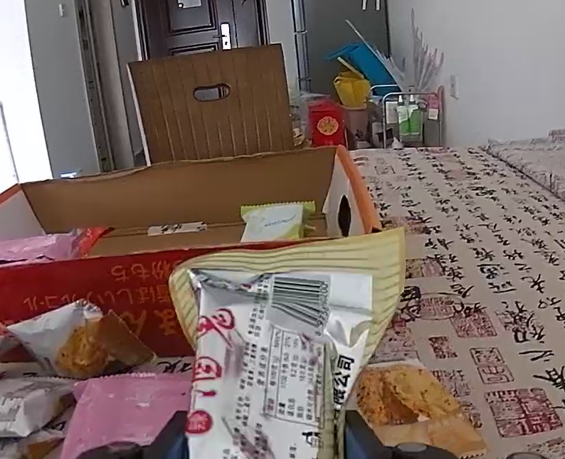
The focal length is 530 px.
<question>I need the depth offset of the spot at pixel (405, 6) relative to the spot at pixel (521, 355), please.</question>
<answer>2.214 m</answer>
<question>how far between the box at pixel (38, 305) and the spot at pixel (549, 31)</question>
<answer>1.250 m</answer>
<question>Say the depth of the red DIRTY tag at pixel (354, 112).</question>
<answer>not in frame</answer>
<question>In this picture, how far from the camera is the spot at pixel (228, 272)?</question>
<answer>0.168 m</answer>
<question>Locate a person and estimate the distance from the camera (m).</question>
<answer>not in frame</answer>
